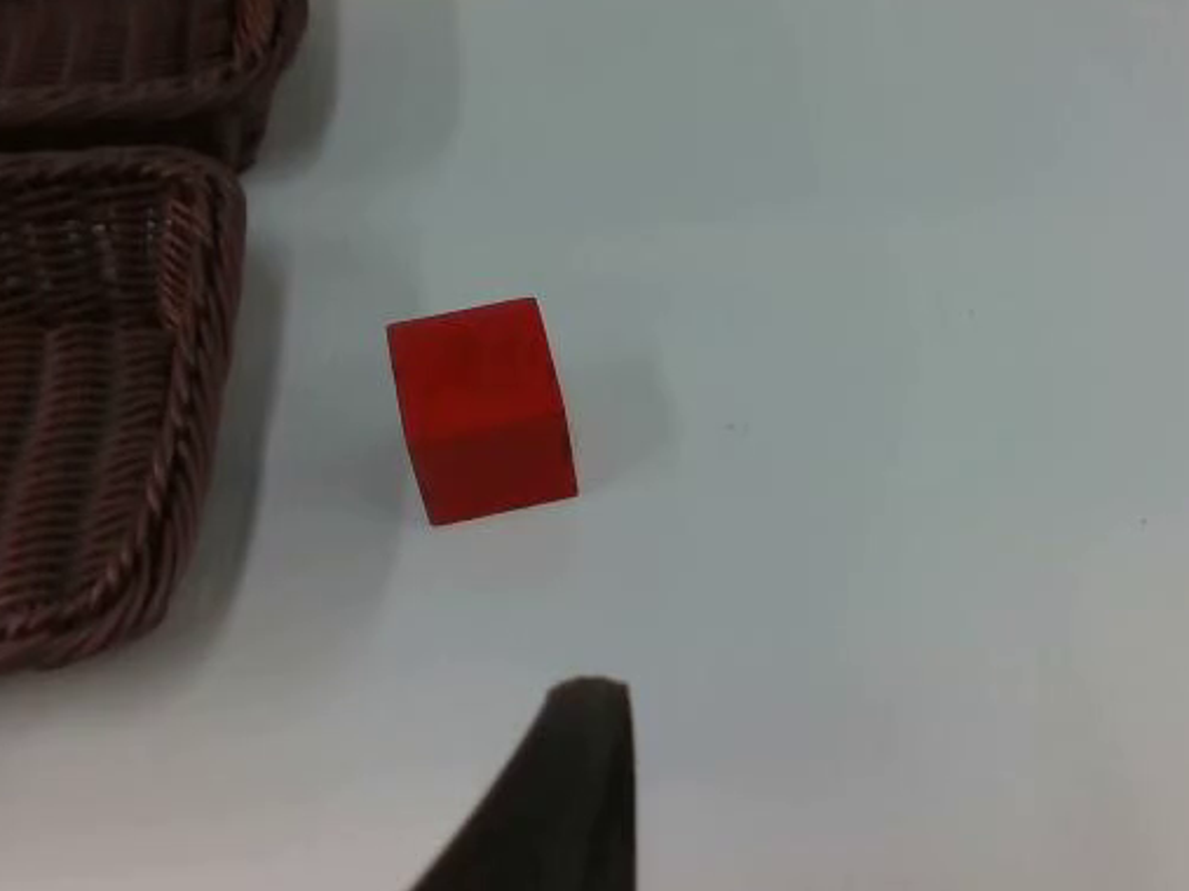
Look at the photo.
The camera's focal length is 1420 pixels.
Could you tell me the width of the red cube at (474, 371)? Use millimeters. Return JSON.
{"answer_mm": 47}
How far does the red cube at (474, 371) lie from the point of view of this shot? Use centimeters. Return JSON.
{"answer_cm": 44.2}
